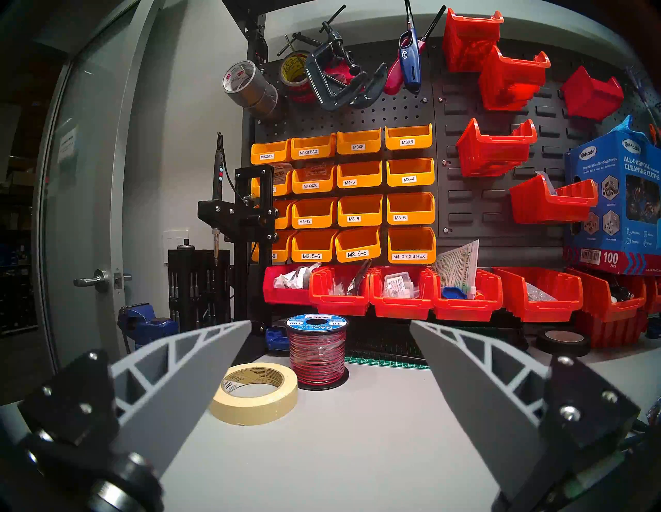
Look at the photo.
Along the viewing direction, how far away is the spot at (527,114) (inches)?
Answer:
18.8
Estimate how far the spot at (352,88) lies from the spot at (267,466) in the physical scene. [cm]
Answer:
54.8
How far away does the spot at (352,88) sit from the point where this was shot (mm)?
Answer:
423
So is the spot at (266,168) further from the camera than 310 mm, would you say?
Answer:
Yes
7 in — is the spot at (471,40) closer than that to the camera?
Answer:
No
